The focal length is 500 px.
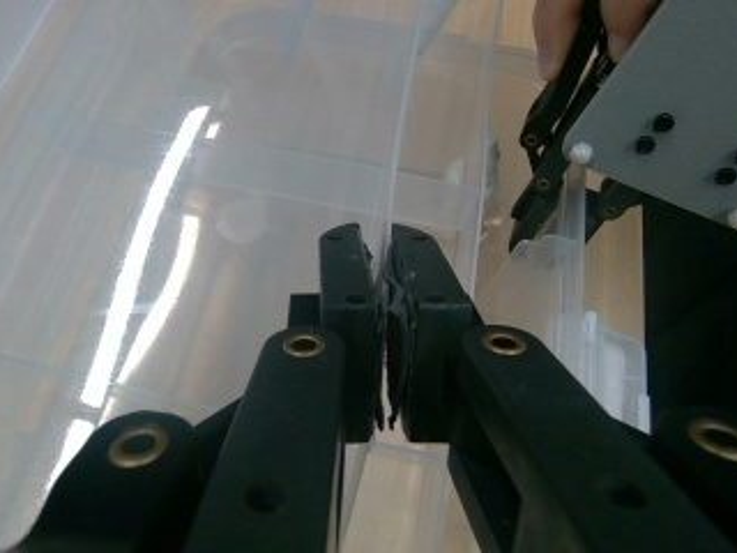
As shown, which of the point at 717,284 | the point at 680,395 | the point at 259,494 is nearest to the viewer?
the point at 259,494

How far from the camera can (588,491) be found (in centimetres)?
5.2

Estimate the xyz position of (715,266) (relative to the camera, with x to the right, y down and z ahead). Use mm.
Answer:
(255, -8, 384)

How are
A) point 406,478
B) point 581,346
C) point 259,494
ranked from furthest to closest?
1. point 406,478
2. point 581,346
3. point 259,494

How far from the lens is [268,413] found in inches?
2.48

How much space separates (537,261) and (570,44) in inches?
3.43

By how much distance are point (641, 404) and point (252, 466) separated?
21.3cm

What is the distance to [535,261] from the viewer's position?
227 mm

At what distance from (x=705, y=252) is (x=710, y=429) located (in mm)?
398

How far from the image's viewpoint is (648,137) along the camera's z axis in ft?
0.436

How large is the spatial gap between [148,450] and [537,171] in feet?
0.654

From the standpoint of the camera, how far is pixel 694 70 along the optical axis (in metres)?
0.122

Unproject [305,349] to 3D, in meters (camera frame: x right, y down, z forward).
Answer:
(-0.010, 0.012, 0.080)

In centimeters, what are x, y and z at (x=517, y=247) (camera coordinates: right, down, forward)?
(7.1, -1.4, 24.6)

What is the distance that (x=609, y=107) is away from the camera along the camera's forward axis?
0.132m

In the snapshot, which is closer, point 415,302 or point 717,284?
point 415,302

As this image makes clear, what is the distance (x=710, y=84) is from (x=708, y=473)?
0.103 m

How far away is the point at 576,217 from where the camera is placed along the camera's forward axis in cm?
21.4

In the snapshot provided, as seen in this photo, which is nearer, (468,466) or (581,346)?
(468,466)

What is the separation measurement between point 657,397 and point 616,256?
108 mm

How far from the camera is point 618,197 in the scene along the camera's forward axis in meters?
0.217

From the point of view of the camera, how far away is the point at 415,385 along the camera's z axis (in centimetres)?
8.8
